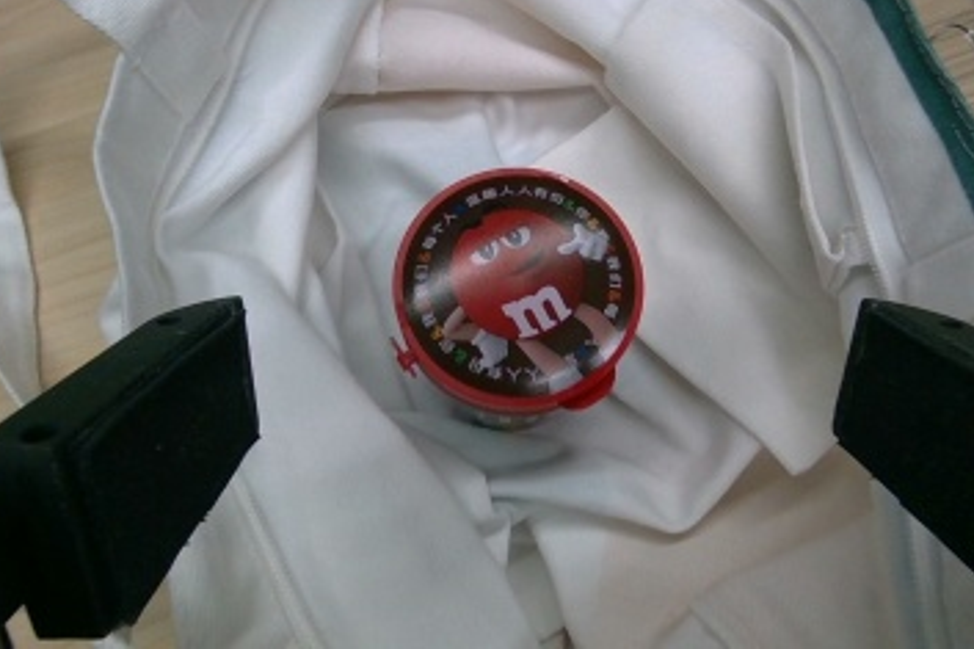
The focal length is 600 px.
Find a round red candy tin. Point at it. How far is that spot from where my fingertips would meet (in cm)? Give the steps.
Where the fingertips would meet: pixel (553, 357), depth ≈ 11.4 cm
Round red candy tin: pixel (517, 277), depth ≈ 15.0 cm
Forward = object depth - fingertip depth = 15.0 - 11.4 = 3.6 cm
Right of the fingertips ≈ -0.6 cm
Down from the fingertips ≈ -1.8 cm
Distance = √(forward² + right² + down²) = √(3.6² + (-0.6)² + (-1.8)²) = 4.1 cm
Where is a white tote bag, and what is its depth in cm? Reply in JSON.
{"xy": [666, 520], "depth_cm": 18.9}
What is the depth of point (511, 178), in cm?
16.0
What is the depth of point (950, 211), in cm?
15.1
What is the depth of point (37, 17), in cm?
27.1
